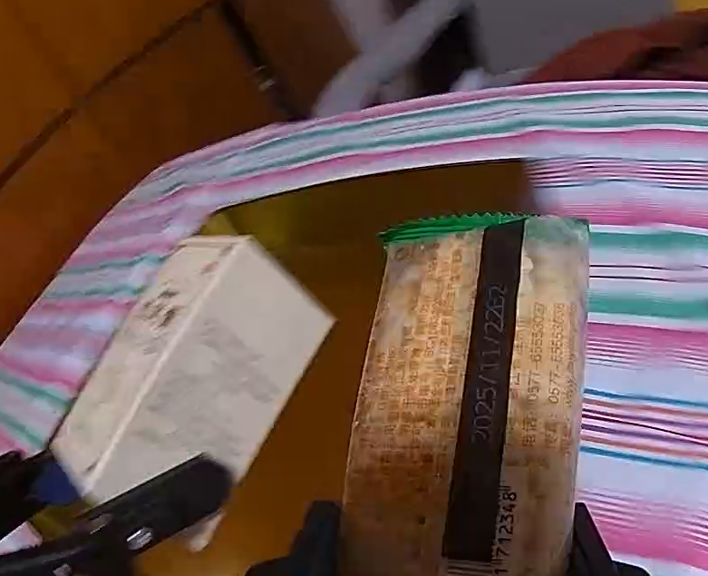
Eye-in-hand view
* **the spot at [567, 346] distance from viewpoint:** 10.4 cm.
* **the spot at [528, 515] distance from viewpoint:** 9.1 cm.
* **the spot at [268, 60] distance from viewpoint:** 121.2 cm.
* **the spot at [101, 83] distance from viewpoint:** 91.3 cm.
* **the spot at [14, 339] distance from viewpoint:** 67.9 cm.
